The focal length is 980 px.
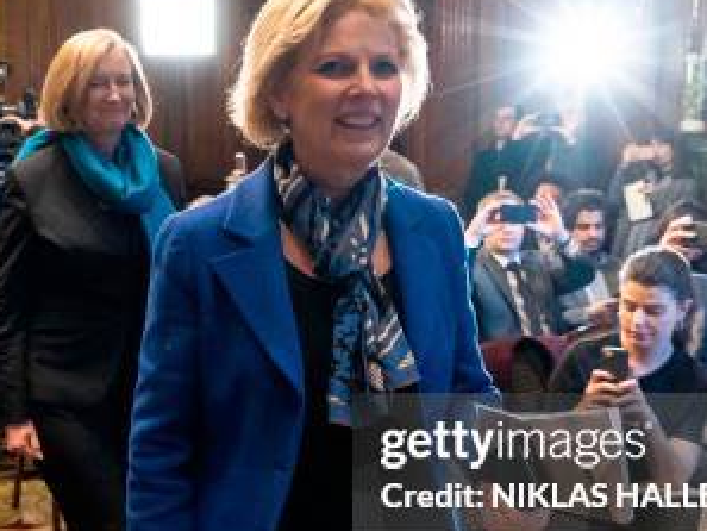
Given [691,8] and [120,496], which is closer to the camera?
[120,496]

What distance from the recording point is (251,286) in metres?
1.23

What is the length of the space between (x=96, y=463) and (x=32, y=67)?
315 inches

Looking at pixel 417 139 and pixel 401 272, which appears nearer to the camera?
pixel 401 272

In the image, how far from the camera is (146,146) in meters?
2.23

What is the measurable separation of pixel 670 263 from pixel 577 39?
4606mm

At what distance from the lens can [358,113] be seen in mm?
1255

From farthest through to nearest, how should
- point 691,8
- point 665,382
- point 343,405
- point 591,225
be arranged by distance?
point 691,8 > point 591,225 > point 665,382 > point 343,405

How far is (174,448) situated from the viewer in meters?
1.26

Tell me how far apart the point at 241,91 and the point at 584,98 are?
5.77 meters

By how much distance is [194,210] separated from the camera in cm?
127

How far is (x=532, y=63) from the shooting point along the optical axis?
7.20 m

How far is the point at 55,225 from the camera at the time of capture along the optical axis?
2.08m

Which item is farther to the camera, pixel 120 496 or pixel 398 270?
pixel 120 496

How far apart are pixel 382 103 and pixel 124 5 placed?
9.36 m

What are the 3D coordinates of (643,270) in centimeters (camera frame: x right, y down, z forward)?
(69, 1, 249)

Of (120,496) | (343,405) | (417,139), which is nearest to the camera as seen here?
(343,405)

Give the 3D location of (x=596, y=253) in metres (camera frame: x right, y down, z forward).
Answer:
(1.10, -0.05, 4.70)

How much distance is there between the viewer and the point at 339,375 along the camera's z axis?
4.04 ft

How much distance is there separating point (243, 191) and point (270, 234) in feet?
0.26

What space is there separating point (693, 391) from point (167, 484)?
166cm

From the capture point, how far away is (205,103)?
406 inches

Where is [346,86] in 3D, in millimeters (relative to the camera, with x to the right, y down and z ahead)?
(-11, -223, 1244)
